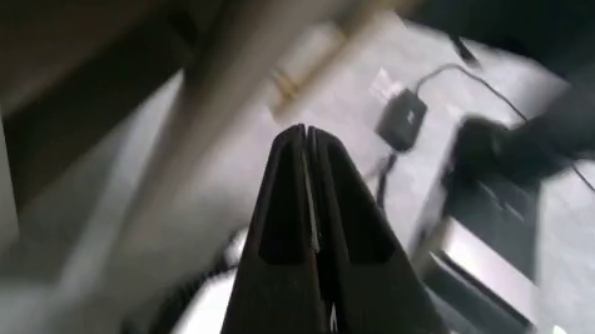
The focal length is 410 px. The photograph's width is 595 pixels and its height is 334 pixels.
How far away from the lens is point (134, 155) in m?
0.72

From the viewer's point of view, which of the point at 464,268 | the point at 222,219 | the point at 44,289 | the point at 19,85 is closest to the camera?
the point at 19,85

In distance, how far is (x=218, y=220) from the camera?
784 millimetres

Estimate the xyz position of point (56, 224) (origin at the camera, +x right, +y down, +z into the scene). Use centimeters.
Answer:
(-38.3, 9.2, 62.8)

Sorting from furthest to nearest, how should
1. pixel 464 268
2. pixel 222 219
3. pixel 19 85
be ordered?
pixel 222 219, pixel 464 268, pixel 19 85

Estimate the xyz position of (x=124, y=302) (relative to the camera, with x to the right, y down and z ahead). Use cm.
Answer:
(-28.2, 22.0, 65.1)

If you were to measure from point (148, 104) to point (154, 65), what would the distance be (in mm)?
105

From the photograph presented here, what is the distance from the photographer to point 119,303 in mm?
645

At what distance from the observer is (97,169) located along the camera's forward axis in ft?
2.24

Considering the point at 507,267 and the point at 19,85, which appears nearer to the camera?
the point at 19,85

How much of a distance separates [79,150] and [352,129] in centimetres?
67.7

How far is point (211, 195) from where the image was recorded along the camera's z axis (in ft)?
2.58

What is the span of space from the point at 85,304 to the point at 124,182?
0.21 meters

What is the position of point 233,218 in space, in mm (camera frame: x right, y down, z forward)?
(-128, 101, 805)

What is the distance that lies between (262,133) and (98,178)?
36.1 centimetres

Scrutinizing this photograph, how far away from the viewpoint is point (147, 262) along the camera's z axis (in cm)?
68.7

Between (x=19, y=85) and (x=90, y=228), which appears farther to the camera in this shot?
(x=90, y=228)

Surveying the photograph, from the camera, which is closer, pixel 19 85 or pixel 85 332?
pixel 19 85

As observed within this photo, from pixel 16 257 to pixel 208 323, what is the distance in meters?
0.33

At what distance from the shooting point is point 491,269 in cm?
43.7

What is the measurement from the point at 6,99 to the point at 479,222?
469 millimetres

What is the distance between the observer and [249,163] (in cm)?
86.5

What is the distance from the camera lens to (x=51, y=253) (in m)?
0.61
